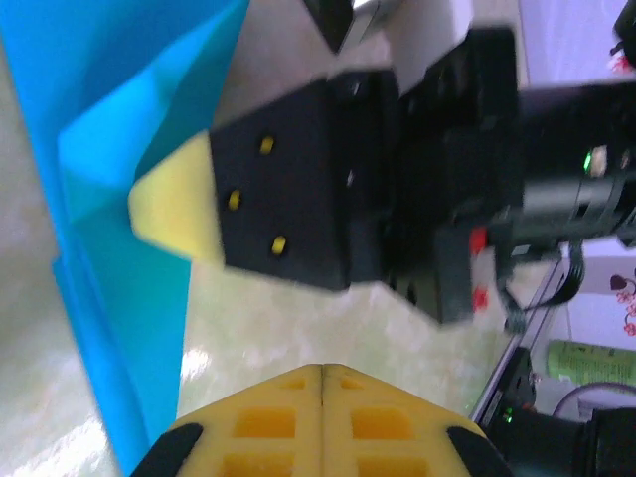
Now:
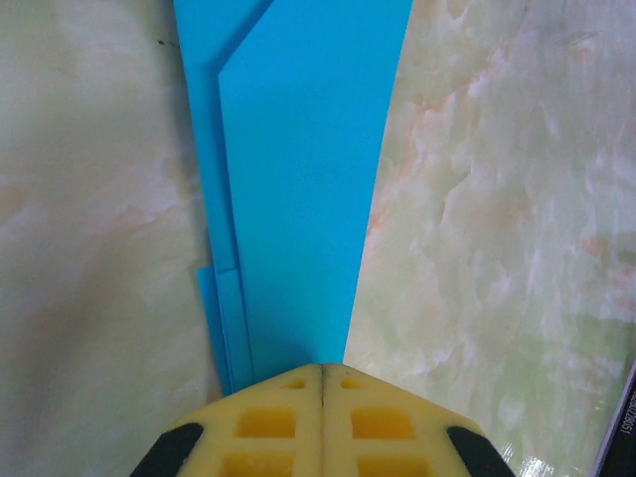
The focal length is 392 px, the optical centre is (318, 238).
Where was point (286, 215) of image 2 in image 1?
[120, 244]
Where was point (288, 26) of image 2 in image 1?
[123, 113]
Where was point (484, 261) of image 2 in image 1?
hidden
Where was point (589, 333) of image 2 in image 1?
[443, 340]
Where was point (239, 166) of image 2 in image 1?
[80, 210]
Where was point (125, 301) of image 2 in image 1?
out of view
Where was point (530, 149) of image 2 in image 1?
hidden
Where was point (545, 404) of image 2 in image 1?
hidden
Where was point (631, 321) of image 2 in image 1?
[493, 331]
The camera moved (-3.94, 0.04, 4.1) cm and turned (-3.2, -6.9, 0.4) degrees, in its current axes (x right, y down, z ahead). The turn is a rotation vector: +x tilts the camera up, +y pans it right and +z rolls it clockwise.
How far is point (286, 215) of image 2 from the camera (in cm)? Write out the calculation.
Same point in image 1: (120, 244)
Lens distortion: small
Corrected for the turn = (120, 244) rotated by (3.2, 6.9, -0.4) degrees = (176, 223)
Parallax in x = 176 − 286 = -110 px
Pixels from centre = 176 − 318 = -142 px
Depth = (focal length × move right − pixels from centre × move ahead) ÷ parallax = (392 × (-3.94) − (-142) × 4.1) ÷ (-110) = (-1544.48 − (-582.2)) ÷ (-110) = -962.28 ÷ (-110) = 8.7 cm
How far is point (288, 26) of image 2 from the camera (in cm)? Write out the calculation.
Same point in image 1: (123, 113)
Lens distortion: small
Corrected for the turn = (123, 113) rotated by (3.2, 6.9, -0.4) degrees = (175, 97)
Parallax in x = 175 − 288 = -113 px
Pixels from centre = 175 − 318 = -143 px
Depth = (focal length × move right − pixels from centre × move ahead) ÷ parallax = (392 × (-3.94) − (-143) × 4.1) ÷ (-113) = (-1544.48 − (-586.3)) ÷ (-113) = -958.18 ÷ (-113) = 8.5 cm
